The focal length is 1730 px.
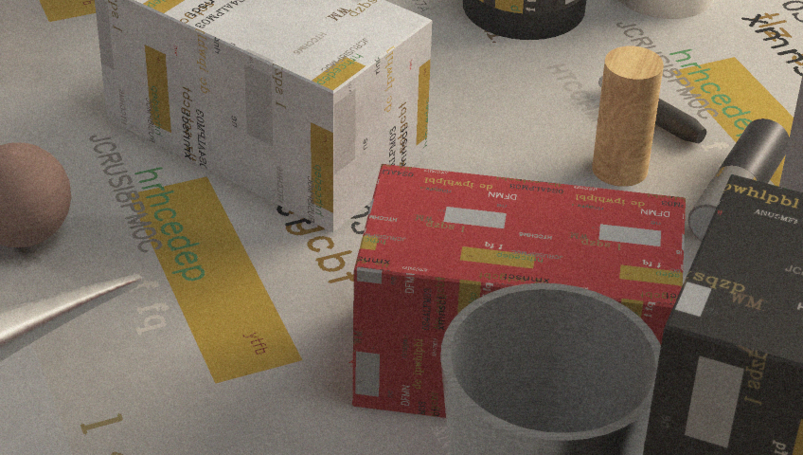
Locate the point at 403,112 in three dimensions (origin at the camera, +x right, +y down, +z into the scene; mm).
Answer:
(1, -49, 732)

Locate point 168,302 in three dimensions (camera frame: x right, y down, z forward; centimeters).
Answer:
(-9.3, 3.0, 68.9)

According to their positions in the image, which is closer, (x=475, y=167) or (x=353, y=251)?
(x=353, y=251)

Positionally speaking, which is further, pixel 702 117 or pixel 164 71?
pixel 702 117

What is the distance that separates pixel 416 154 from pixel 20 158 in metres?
0.172

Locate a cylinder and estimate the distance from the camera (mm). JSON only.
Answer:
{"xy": [627, 115], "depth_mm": 729}

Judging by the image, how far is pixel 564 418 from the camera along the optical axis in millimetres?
581

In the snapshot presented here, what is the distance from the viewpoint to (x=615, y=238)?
0.619 metres

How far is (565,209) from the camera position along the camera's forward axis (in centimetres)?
63.0

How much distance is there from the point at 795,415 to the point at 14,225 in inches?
14.71

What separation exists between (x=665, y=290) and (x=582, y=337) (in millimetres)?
51

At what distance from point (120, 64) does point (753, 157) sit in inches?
10.87

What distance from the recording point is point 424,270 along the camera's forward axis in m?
0.603

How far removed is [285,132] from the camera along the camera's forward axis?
70.9 centimetres

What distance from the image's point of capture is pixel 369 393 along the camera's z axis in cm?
64.1

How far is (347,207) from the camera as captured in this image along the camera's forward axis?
725 millimetres

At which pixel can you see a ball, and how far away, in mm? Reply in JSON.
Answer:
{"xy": [30, 194], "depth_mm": 686}

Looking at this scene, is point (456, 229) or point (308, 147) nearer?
point (456, 229)

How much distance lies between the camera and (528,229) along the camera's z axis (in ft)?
2.038
